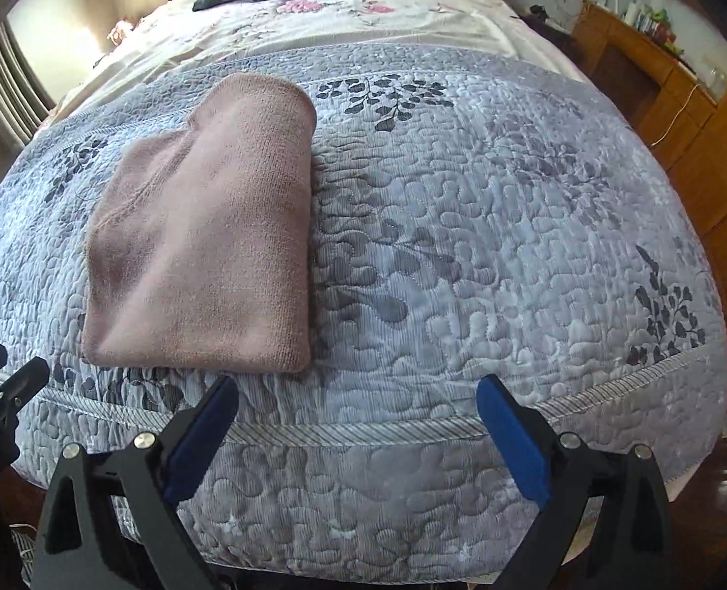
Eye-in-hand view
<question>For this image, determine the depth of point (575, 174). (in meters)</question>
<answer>Somewhere near 0.298 m.</answer>
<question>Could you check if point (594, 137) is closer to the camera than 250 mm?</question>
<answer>no</answer>
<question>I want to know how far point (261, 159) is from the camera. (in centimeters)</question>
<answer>Depth: 20.3 cm.</answer>
